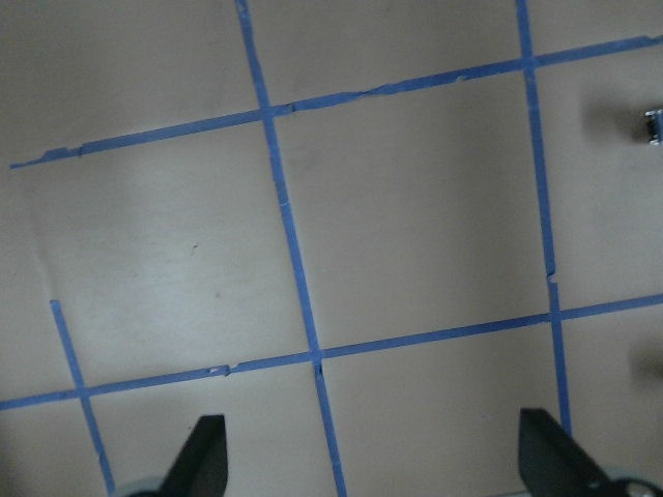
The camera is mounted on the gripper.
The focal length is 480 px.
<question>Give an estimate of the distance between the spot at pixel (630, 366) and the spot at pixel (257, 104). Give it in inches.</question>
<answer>17.5 inches.</answer>
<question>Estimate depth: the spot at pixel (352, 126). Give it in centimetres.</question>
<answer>44.1 centimetres.</answer>
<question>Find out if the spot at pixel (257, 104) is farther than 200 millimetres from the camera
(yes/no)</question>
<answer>Yes.</answer>
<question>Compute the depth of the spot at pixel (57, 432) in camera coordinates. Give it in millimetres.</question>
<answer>509 millimetres.</answer>
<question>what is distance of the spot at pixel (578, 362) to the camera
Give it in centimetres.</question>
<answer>48.1 centimetres.</answer>
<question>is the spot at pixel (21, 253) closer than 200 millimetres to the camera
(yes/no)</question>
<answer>No.</answer>
